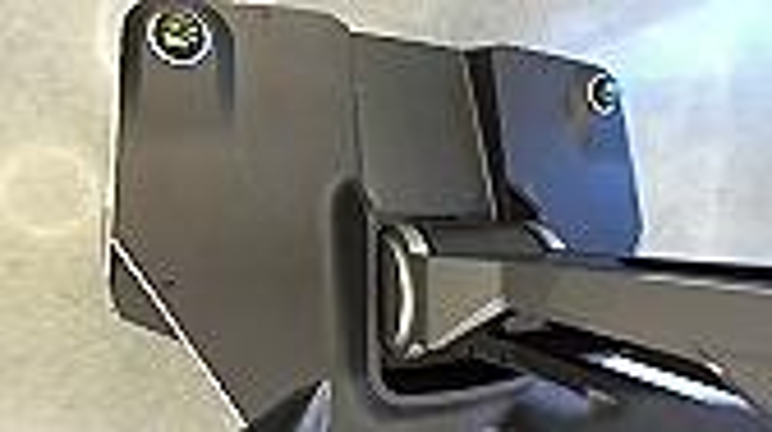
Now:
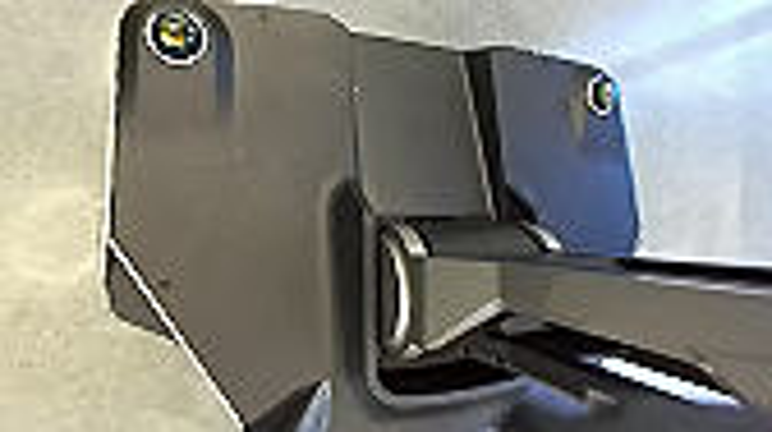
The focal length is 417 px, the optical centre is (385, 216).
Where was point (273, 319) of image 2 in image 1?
[276, 318]
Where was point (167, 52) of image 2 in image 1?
[171, 52]
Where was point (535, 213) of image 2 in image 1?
[539, 213]
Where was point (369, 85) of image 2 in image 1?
[372, 84]
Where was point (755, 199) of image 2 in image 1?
[757, 199]
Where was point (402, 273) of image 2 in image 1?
[405, 273]
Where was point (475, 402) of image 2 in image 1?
[474, 402]
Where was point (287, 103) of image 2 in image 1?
[289, 103]
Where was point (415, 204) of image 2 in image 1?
[418, 204]
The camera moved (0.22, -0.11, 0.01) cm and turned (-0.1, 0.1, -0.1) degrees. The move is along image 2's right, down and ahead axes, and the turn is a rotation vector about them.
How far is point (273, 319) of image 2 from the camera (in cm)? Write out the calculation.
Same point in image 1: (276, 318)
Lens distortion: small
With the camera's turn undone = (276, 318) rotated by (0.1, -0.1, 0.1) degrees = (275, 317)
Shift in x = 275 − 273 = 2 px, too small to triangulate
Depth ≈ 38.7 cm
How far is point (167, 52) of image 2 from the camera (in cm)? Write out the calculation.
Same point in image 1: (171, 52)
Lens distortion: small
With the camera's turn undone = (171, 52) rotated by (0.1, -0.1, 0.1) degrees = (170, 51)
Shift in x = 170 − 167 = 3 px, too small to triangulate
Depth ≈ 38.5 cm
